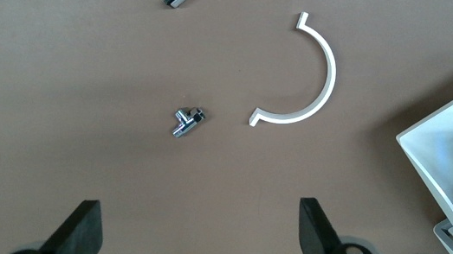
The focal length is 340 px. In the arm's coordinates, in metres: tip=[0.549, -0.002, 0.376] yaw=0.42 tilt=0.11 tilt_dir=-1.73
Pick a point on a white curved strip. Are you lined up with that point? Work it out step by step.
White curved strip: at (260, 115)
Going straight down, the gripper lands at: (231, 75)
Error right in the picture: about 0.045 m
Error up in the picture: about -0.062 m
Picture right, in the arm's axes = (cos(yaw), sin(yaw)) = (cos(0.42), sin(0.42)) = (0.913, 0.408)
Picture up, in the arm's axes = (-sin(yaw), cos(yaw)) = (-0.408, 0.913)
Move = error right * picture right + error up * picture up = 0.045 * (0.913, 0.408) + (-0.062) * (-0.408, 0.913) = (0.066, -0.038) m
New position = tip + move = (0.549, -0.002) + (0.066, -0.038) = (0.615, -0.040) m
Length of the move = sqrt(0.066^2 + (-0.038)^2) = 0.076 m
Lined up (within 0.02 m)? 0.076 >= 0.02, so no
